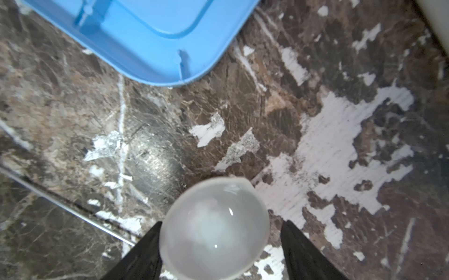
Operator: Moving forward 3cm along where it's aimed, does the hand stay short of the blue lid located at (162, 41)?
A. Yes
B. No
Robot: A
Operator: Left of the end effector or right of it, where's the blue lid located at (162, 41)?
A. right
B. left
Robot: B
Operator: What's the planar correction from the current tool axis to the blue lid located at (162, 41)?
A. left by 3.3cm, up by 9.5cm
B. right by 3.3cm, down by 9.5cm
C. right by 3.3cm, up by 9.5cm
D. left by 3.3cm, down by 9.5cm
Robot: A
